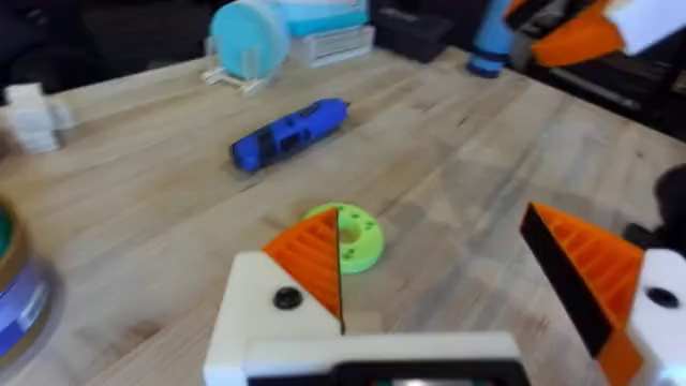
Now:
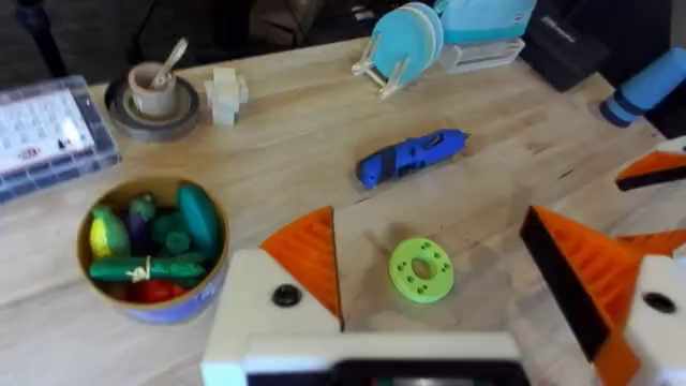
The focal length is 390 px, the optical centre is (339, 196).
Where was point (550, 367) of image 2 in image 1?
[532, 296]
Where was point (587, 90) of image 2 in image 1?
[450, 59]
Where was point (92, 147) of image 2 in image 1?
out of view
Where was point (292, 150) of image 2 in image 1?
[144, 160]
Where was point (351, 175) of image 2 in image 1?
[227, 167]
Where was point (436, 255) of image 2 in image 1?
[354, 216]
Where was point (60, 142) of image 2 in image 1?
out of view
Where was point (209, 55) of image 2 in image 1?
hidden
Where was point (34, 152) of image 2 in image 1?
out of view
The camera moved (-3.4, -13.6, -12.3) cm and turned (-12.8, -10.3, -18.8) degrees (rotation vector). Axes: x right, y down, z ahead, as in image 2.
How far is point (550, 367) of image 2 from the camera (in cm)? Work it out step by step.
Match in image 1: (532, 296)
Lens distortion: small
Corrected for the turn = (532, 296) rotated by (12.8, 10.3, 18.8) degrees = (582, 284)
Parallax in y = 284 - 367 = -83 px
Pixels from centre = 284 - 196 = 88 px
Depth = (focal length * move down - pixels from centre * move ahead) / parallax = (390 * (-13.6) - 88 * (-12.3)) / (-83) = (-5304 - (-1082.4)) / (-83) = -4221.6 / (-83) = 50.9 cm
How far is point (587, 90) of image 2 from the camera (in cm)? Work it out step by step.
Match in image 1: (450, 59)
Lens distortion: small
Corrected for the turn = (450, 59) rotated by (12.8, 10.3, 18.8) degrees = (610, 2)
Parallax in y = 2 - 90 = -88 px
Pixels from centre = 2 - 196 = -194 px
Depth = (focal length * move down - pixels from centre * move ahead) / parallax = (390 * (-13.6) - (-194) * (-12.3)) / (-88) = (-5304 - 2386.2) / (-88) = -7690.2 / (-88) = 87.4 cm
